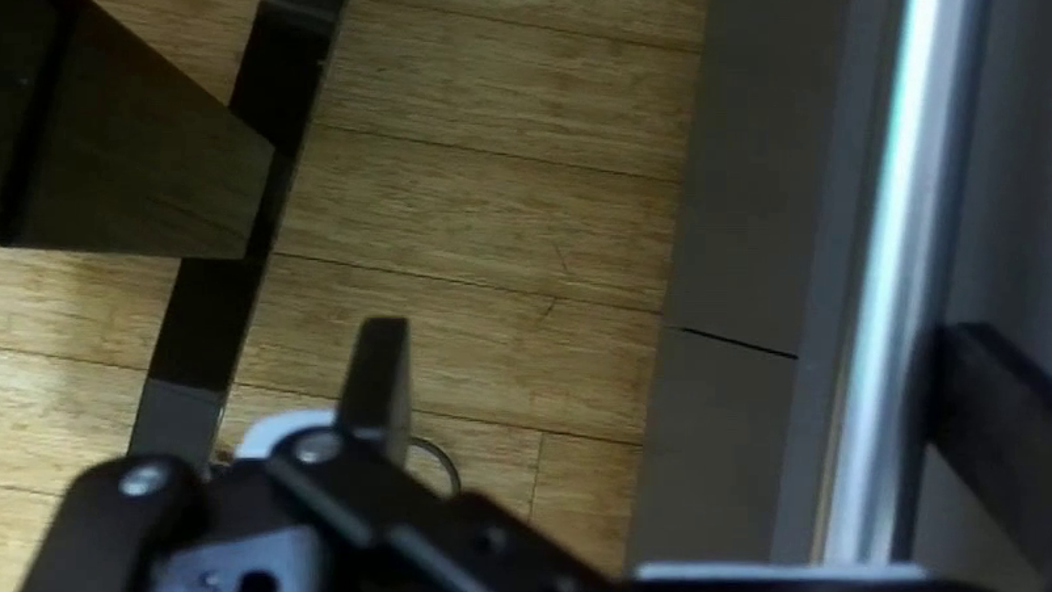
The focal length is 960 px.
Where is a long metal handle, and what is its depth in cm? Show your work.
Position in the image: (897, 288)
Edges: (873, 159), (959, 173)
Size in pixels = √((959 − 873)² + (173 − 159)²) = 87 px
Actual size ≈ 1.3 cm
Depth = focal length × actual size / size in pixels = 960 × 1.3 / 87 = 14.3 cm
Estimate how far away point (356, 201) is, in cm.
98.4
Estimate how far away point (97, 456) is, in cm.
96.9
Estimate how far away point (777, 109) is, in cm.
64.6
